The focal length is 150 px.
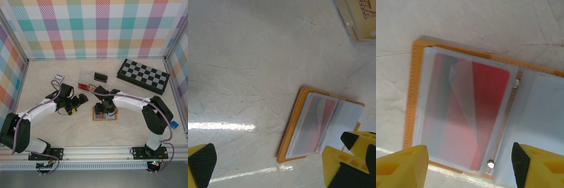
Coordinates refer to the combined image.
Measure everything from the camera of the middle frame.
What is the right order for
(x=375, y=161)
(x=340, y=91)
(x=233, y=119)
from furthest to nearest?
(x=340, y=91) > (x=233, y=119) > (x=375, y=161)

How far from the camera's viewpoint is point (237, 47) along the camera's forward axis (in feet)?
0.425

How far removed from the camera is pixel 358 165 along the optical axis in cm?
14.5

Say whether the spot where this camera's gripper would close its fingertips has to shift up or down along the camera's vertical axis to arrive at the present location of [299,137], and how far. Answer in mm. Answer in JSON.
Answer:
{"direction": "down", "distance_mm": 22}

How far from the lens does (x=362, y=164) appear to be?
14.4 centimetres

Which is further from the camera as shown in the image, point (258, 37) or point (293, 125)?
point (293, 125)

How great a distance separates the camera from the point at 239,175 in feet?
0.587

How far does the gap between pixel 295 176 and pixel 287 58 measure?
0.195 m

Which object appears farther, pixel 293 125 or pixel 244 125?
pixel 293 125

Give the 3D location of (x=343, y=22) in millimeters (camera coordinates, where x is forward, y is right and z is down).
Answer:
(190, 78, -91)

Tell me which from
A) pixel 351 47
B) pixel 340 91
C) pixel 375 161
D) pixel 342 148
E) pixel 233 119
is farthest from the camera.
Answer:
pixel 342 148

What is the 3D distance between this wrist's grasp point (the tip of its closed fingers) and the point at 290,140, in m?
0.107

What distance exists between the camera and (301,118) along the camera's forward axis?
0.192 metres

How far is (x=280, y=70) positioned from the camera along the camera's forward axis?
161mm

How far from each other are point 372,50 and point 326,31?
4.88 inches

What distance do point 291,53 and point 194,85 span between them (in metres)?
0.095

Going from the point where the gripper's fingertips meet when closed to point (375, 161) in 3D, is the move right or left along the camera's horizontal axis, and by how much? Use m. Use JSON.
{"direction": "right", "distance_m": 0.045}

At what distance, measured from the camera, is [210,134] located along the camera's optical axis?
142 millimetres

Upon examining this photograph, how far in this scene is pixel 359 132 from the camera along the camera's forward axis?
21.5 cm

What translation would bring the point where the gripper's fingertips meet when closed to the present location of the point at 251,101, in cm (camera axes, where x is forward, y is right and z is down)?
(6.3, -3.5, -2.7)

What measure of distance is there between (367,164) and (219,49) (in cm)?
13.1

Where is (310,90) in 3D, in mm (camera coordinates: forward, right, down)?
(191, 35, -5)

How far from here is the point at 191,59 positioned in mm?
115

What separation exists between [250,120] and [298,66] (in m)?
0.078

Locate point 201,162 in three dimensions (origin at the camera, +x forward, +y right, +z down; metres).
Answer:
(0.080, -0.042, 0.035)

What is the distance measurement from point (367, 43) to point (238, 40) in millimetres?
206

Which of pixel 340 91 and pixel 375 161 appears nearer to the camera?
pixel 375 161
